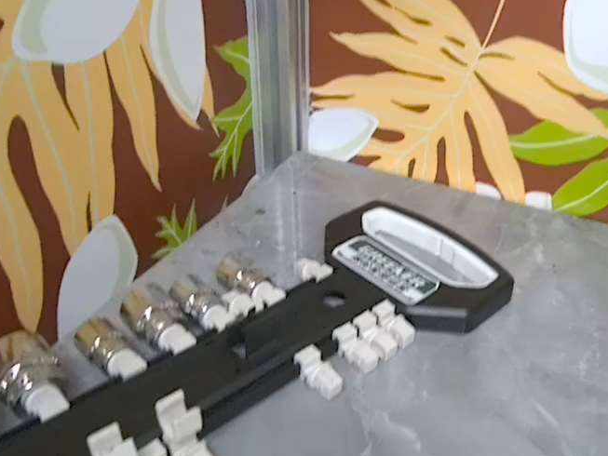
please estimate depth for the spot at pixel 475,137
Roughly 0.521m
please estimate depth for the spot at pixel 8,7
Roughly 0.350m
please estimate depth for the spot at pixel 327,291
Roughly 0.374m
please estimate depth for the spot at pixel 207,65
Roughly 0.505m
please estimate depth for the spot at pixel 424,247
Roughly 0.423m
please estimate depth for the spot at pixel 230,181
Roughly 0.571m
